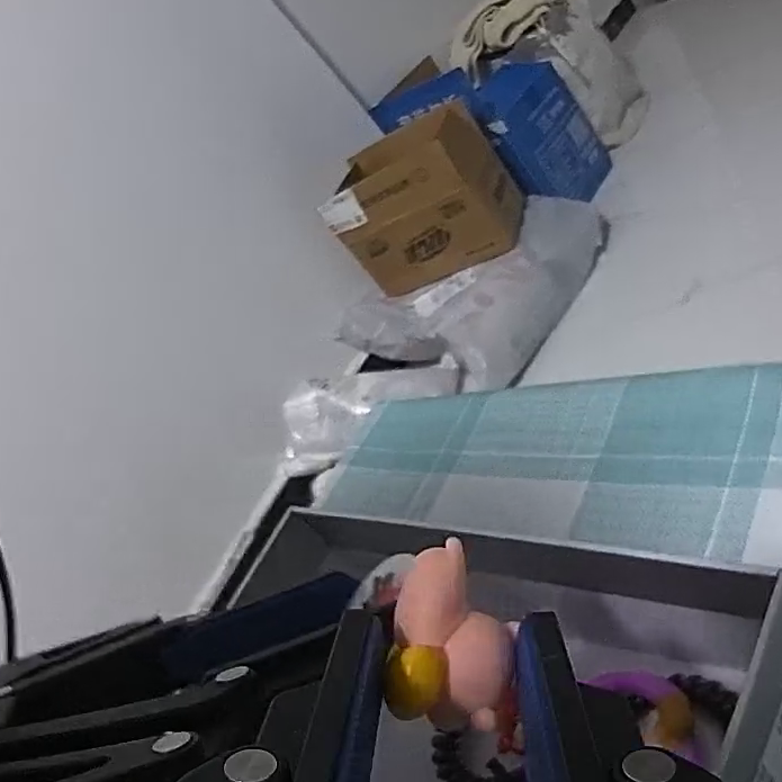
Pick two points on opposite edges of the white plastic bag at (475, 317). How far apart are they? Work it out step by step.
Real size: about 39.5 cm
Opposite edges: (404, 361), (603, 239)
Apparent size = sqrt((603 - 404)^2 + (361 - 239)^2) = 233 px
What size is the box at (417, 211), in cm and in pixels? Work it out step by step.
Real size: about 28.9 cm
Opposite edges: (351, 253), (499, 160)
Apparent size = sqrt((499 - 351)^2 + (253 - 160)^2) = 175 px
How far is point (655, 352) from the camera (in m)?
0.925
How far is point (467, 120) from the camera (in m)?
1.060
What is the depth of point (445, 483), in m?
0.310
